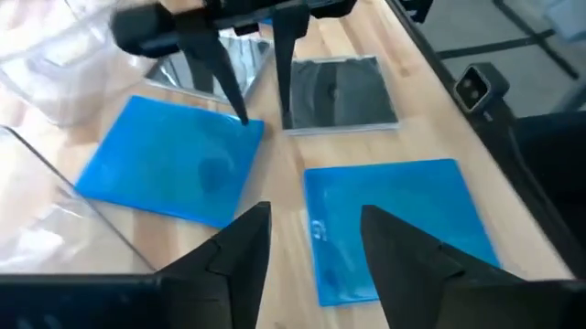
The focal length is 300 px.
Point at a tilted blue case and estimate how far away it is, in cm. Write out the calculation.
Pixel: (174, 169)
Edge pixels: (101, 142), (248, 176)
Span in pixels = √((248 − 101)² + (176 − 142)²) = 151 px
Physical span ≈ 17.8 cm
Distance from the camera = focal length × physical span / span in pixels = 300 × 17.8 / 151 = 35.4 cm
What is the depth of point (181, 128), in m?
0.351
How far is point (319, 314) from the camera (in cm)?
25.8
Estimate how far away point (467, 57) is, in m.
1.665
